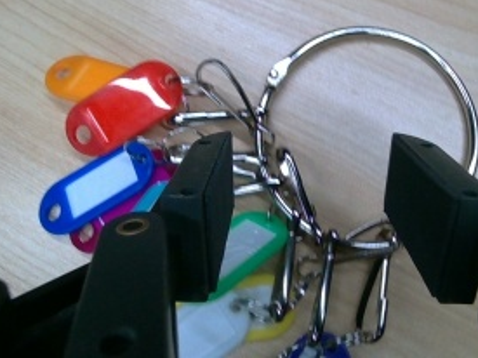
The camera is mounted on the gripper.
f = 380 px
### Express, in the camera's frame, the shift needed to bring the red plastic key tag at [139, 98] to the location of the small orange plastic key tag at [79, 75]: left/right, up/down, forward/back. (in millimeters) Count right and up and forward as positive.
[-28, +10, +10]

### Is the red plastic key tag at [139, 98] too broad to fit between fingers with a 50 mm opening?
No.

